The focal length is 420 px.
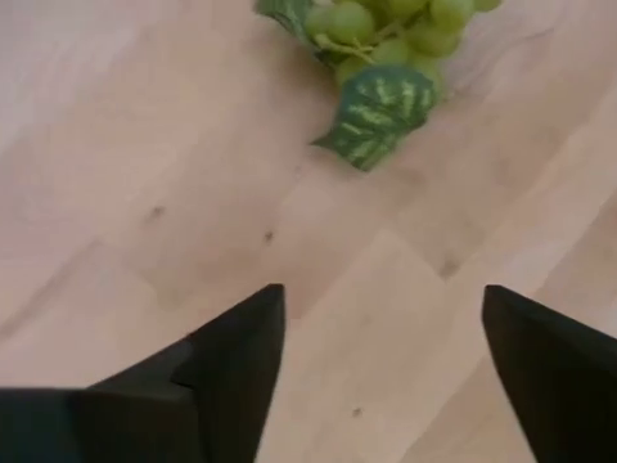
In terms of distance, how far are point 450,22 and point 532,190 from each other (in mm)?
113

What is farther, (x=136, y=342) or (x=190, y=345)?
(x=136, y=342)

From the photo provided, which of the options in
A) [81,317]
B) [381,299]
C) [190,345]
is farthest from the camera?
[381,299]

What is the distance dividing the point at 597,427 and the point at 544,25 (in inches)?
9.66

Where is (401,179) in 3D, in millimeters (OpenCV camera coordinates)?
(49, -27, 214)

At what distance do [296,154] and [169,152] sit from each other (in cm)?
5.8

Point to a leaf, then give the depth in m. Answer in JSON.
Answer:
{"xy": [373, 116], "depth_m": 0.172}

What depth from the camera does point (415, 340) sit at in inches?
8.49

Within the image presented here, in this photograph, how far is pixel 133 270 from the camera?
0.192m

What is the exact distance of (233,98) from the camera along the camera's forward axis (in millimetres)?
200

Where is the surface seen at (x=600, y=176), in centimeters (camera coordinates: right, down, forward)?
(17.8, -3.3, 23.8)

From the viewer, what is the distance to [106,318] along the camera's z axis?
190 millimetres

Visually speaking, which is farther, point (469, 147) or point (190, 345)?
point (469, 147)

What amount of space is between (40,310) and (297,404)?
12.1cm

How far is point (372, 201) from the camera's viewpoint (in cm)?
21.1

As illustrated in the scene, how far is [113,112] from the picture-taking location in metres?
0.191

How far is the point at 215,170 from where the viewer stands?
19.8cm

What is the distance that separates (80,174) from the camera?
188mm
